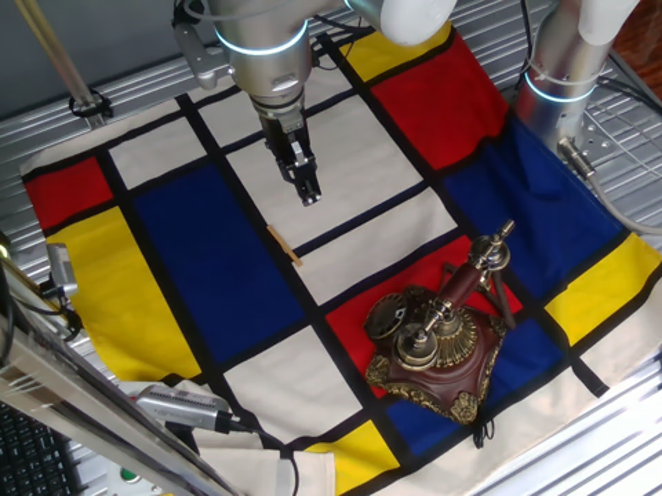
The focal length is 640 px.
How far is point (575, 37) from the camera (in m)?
0.961
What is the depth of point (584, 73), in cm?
102.6
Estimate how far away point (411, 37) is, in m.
0.646
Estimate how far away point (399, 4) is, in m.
0.610
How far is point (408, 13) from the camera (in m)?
0.616
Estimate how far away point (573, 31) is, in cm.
95.4
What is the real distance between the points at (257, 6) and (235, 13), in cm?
2.5
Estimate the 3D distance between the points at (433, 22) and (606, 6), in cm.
36.4
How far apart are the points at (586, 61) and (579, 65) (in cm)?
1.2
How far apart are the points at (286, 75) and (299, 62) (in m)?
0.021
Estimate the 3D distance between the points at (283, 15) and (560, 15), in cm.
48.8
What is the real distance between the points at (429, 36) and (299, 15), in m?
0.140
